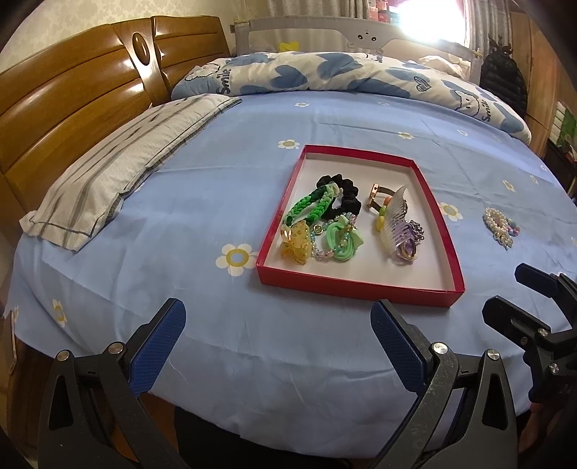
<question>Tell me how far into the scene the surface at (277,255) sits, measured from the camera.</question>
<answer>~24.2cm</answer>
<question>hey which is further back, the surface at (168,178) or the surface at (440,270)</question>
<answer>the surface at (168,178)</answer>
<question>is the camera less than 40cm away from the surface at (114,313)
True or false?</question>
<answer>true</answer>
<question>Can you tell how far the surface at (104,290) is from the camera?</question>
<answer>~21.7cm</answer>
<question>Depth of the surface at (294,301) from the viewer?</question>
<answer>~20.4cm</answer>
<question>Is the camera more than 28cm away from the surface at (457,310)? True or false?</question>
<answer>false</answer>
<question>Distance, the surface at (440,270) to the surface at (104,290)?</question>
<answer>~41.5cm</answer>
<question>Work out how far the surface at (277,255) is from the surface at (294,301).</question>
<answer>~5.8cm</answer>
